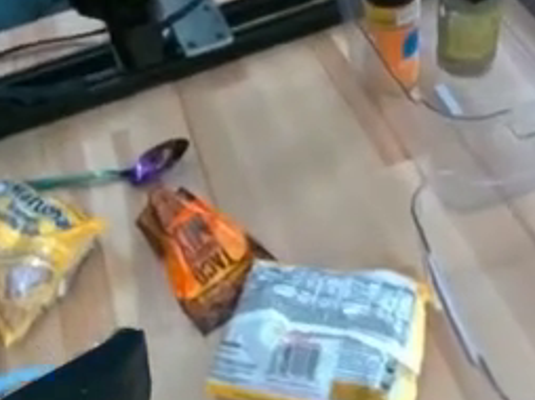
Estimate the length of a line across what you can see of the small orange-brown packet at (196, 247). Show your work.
Real span ≈ 6.5 cm
Endpoints: (168, 276), (228, 216)
Span in the image = √((228 − 168)² + (276 − 216)²) = 85 px
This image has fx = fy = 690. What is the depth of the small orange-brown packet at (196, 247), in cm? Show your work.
Distance from the camera = focal length × real span / span in the image = 690 × 6.5 / 85 = 52.8 cm
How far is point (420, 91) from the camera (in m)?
0.619
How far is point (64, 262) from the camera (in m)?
0.518
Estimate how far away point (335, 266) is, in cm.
51.7
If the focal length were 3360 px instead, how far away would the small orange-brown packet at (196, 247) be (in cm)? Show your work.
Distance from the camera = focal length × real span / span in the image = 3360 × 6.5 / 85 = 256.9 cm
